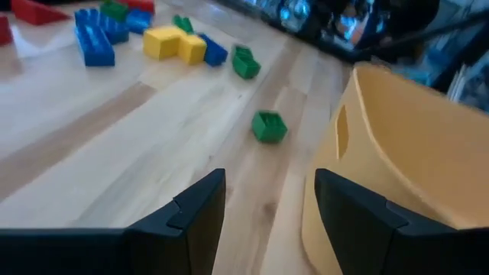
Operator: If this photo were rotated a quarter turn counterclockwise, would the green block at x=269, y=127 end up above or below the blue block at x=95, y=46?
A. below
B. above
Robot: B
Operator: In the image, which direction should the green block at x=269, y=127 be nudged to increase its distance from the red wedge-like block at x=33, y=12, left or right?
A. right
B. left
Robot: A
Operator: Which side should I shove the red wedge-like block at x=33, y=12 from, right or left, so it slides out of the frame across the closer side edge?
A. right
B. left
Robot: A
